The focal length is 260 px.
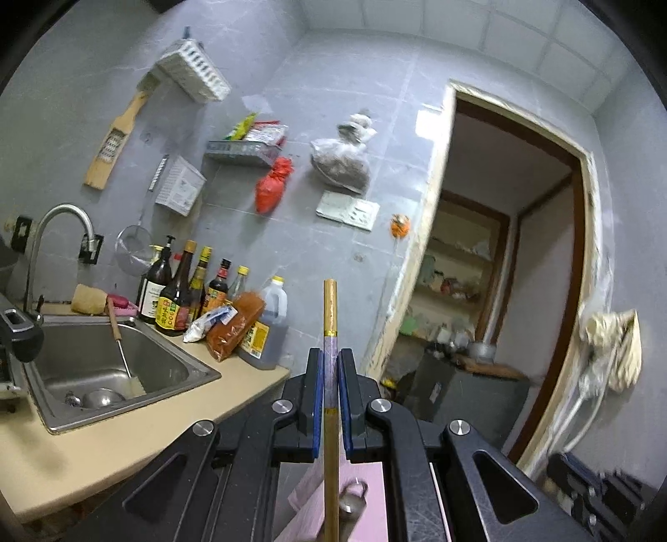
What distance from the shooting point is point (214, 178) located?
84.5 cm

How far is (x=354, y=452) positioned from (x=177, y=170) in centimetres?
84.4

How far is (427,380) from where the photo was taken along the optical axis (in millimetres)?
1238

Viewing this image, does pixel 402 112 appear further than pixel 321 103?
No

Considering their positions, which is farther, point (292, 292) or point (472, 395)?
point (472, 395)

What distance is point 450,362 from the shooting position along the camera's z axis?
1.132 m

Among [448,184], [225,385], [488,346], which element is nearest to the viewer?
[225,385]

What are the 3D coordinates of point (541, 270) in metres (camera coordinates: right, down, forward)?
(1.293, -0.119, 1.165)

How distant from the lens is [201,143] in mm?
710

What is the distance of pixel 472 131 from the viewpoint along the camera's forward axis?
1.296m

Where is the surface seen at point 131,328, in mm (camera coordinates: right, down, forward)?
(-530, 103, 530)

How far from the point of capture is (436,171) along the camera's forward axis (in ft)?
2.321

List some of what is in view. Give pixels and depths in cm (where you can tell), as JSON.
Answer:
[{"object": "orange-red packet", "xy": [236, 325], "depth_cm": 63.0}, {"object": "beige tabletop", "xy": [84, 450]}, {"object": "yellow sponge", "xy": [89, 298]}]

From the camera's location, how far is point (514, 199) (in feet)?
5.399

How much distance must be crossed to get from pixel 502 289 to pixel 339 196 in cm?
163.1

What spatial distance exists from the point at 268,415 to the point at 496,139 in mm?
1941

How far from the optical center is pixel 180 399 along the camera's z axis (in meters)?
0.365

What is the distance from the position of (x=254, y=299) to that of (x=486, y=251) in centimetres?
192.0
